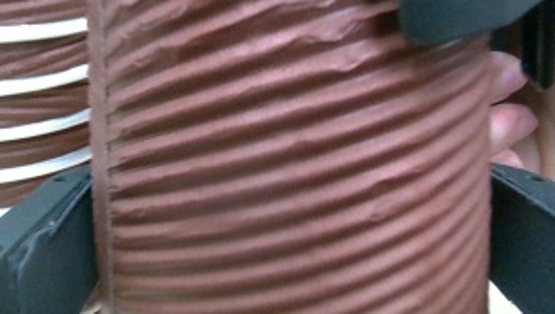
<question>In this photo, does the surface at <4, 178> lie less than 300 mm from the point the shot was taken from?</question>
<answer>Yes</answer>
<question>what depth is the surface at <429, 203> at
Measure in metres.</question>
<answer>Approx. 0.060 m</answer>
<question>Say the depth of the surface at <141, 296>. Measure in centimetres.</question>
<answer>Approx. 6.5 cm</answer>
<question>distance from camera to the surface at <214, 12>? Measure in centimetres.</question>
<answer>Approx. 5.4 cm</answer>
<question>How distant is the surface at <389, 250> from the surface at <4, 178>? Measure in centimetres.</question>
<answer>Approx. 11.8 cm</answer>
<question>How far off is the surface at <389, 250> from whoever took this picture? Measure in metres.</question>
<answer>Approx. 0.058 m</answer>
